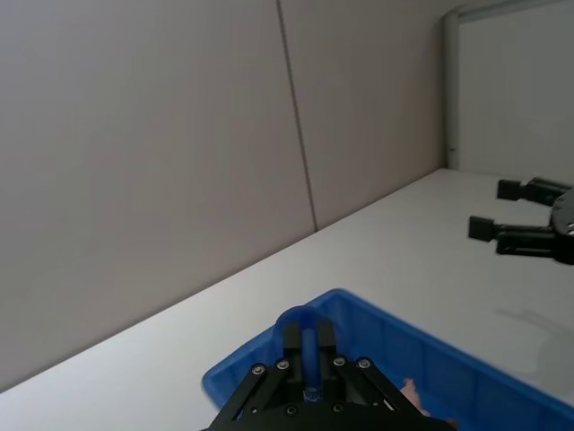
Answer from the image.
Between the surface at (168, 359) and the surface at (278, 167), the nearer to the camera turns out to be the surface at (168, 359).
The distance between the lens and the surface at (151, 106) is 0.450 meters.
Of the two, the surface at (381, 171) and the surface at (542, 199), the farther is the surface at (381, 171).
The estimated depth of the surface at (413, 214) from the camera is 0.684 meters.
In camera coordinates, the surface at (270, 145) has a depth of 0.574 meters.
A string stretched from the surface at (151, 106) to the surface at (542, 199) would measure 0.443 meters.
